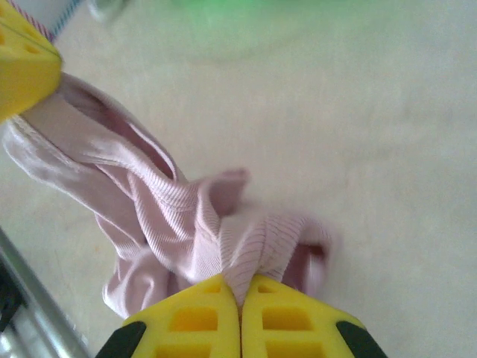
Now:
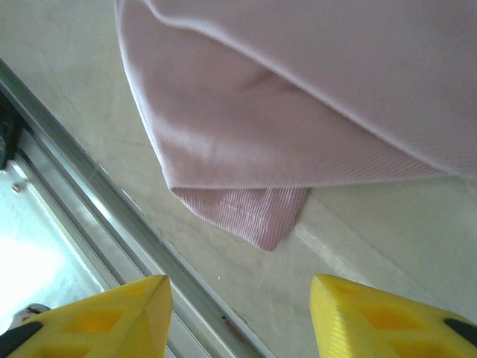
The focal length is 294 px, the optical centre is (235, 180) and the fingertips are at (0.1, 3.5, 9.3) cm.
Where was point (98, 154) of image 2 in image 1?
[82, 326]
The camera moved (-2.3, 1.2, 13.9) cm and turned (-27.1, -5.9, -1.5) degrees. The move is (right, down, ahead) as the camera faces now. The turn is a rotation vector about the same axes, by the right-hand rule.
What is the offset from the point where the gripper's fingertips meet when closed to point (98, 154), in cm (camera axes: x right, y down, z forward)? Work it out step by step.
Same point in image 1: (82, 326)
Lens distortion: small
With the camera's turn undone = (82, 326) rotated by (27.1, 5.9, 1.5) degrees = (130, 171)
Shift in x = 130 - 98 = 32 px
Pixels from centre = 130 - 235 = -105 px
Depth = (focal length · move right - pixels from centre · move ahead) / shift = (294 · (-2.3) - (-105) · 13.9) / 32 = (-676.2 - (-1459.5)) / 32 = 783.3 / 32 = 24.5 cm
Right of the camera = (x - centre x) · depth / focal length = (98 - 235) · 24.5 / 294 = -11.4 cm
Down from the camera = (y - centre y) · depth / focal length = (154 - 180) · 24.5 / 294 = -2.2 cm
From the fingertips = (right, down, depth) - fingertips = (-11.4, -2.2, 24.5) - (0.1, 3.5, 9.3) = (-11.5, -5.7, 15.2) cm
If I closed now, would that point be between the fingertips? no
